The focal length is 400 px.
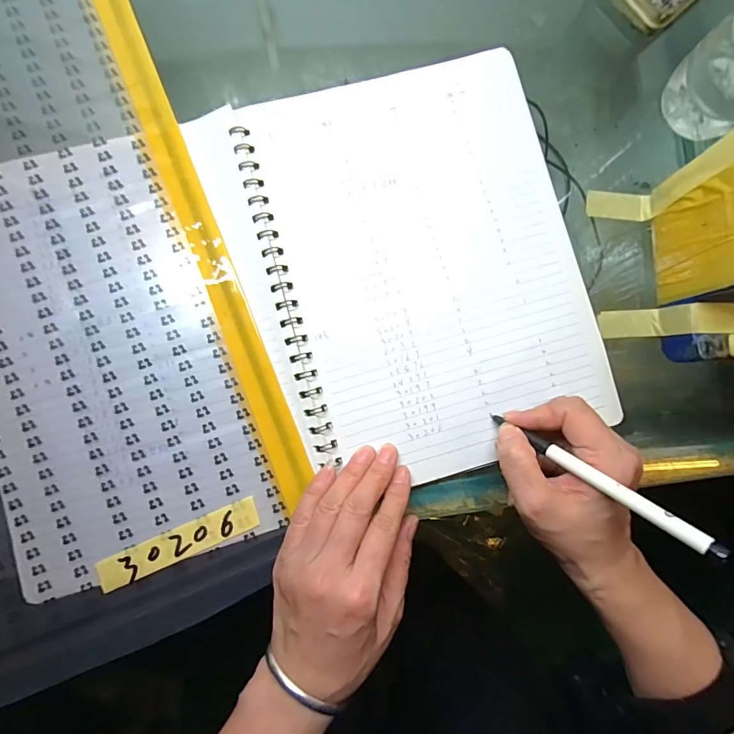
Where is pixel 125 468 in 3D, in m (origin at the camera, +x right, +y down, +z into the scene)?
(-0.160, 0.067, 0.266)

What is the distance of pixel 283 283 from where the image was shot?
0.910 feet

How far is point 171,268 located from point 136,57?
154mm

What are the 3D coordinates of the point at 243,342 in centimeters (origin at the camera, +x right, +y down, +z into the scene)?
(-8.4, -1.7, 27.4)

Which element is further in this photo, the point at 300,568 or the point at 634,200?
the point at 634,200

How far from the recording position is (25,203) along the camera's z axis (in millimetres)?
272

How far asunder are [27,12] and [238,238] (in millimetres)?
223

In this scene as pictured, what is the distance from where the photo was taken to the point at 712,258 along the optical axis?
0.828ft

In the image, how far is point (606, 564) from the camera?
23.6 cm

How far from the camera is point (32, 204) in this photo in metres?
0.272

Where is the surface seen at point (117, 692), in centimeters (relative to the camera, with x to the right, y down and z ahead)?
(-64.3, 84.1, 103.9)

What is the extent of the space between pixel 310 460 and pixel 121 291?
6.77 inches

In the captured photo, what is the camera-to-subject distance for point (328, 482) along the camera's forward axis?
0.259 metres

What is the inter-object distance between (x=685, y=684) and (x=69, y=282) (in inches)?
17.49

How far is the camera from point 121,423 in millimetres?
268

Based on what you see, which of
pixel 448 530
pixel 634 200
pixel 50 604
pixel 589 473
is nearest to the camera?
pixel 589 473

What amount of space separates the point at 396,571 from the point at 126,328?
0.240 m

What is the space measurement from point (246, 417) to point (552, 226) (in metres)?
0.258

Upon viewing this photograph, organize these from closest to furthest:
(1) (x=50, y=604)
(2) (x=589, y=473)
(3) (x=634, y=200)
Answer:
(2) (x=589, y=473) < (1) (x=50, y=604) < (3) (x=634, y=200)

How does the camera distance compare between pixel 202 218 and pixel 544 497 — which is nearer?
pixel 544 497

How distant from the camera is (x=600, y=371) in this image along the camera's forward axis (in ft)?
0.944

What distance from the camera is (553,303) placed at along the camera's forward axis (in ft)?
0.945

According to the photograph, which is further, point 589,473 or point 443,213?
point 443,213
